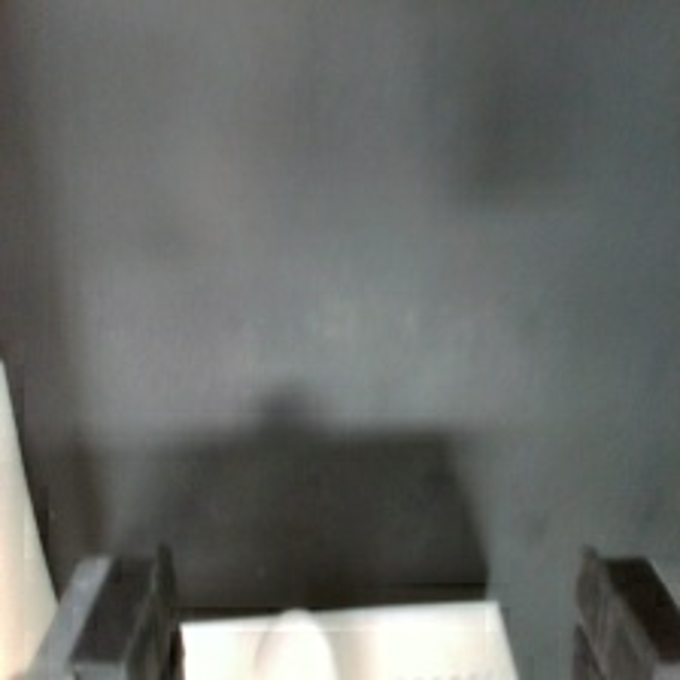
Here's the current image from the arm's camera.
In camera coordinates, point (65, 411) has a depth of 11.1 centimetres.
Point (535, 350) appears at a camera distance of 11.6 centimetres.
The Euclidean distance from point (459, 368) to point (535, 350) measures 1.8 centimetres.
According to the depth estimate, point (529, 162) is 10.2 centimetres from the camera.
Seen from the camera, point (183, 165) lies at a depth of 9.6 centimetres.
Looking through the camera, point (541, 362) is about 11.7 centimetres away.
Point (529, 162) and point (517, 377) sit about 3.1 centimetres from each other.
